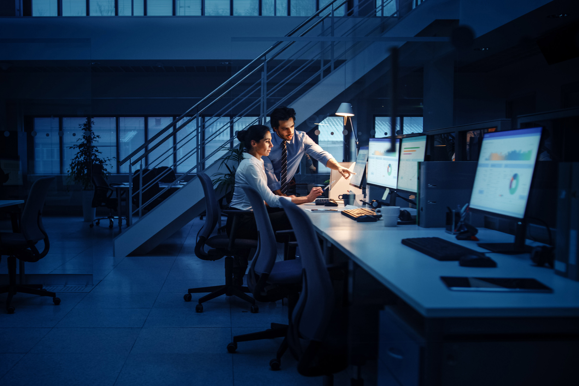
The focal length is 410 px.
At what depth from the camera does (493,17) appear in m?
4.81

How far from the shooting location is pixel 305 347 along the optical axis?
143cm

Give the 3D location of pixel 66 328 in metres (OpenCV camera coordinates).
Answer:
(-1.47, 0.89, 2.67)

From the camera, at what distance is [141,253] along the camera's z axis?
4.95 m

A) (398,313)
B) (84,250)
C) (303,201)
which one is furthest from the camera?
(84,250)

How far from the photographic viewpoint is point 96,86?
9.28m

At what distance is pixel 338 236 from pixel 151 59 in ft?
23.1

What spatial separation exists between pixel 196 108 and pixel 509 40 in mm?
5957

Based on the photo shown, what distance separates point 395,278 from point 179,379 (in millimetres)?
1389

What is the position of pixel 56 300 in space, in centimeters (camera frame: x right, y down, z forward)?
(-181, 83, 314)

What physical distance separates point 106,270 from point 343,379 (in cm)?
311

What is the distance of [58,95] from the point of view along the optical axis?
12.0ft

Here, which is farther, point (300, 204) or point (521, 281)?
point (300, 204)

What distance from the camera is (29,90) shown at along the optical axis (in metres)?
3.66

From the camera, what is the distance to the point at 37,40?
3611 mm

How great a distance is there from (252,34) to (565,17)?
506 cm

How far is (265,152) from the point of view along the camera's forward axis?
10.1 ft

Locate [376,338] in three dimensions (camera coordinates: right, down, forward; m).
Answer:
(0.31, 0.52, 1.46)

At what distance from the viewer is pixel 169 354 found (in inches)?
90.7

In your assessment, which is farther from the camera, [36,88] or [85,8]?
[85,8]

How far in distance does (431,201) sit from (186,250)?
3781 mm

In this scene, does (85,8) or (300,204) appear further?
(85,8)

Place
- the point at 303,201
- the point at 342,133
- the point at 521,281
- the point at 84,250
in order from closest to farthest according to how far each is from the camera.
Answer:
the point at 521,281
the point at 303,201
the point at 84,250
the point at 342,133
